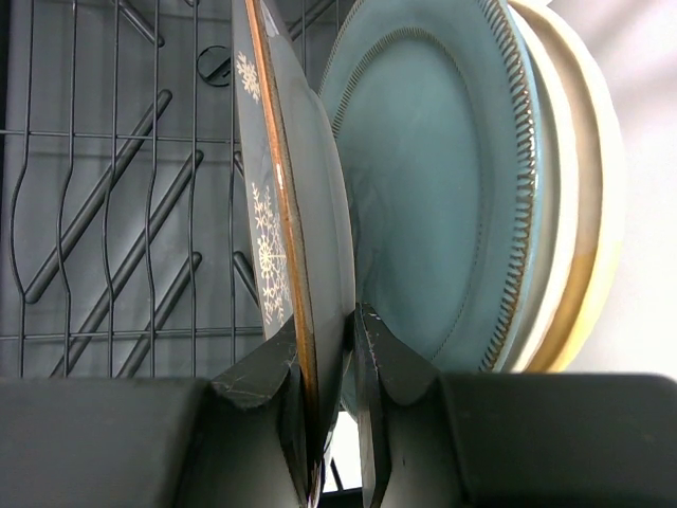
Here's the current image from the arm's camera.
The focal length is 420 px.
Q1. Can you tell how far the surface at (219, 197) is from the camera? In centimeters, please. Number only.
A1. 32.1

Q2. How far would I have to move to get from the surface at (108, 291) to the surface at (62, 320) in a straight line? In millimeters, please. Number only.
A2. 34

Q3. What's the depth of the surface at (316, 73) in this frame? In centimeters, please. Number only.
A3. 33.9

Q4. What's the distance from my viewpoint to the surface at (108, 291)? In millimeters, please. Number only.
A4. 295

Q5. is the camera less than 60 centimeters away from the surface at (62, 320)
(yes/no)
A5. Yes.

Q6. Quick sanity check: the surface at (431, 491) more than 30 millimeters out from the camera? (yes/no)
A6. Yes.

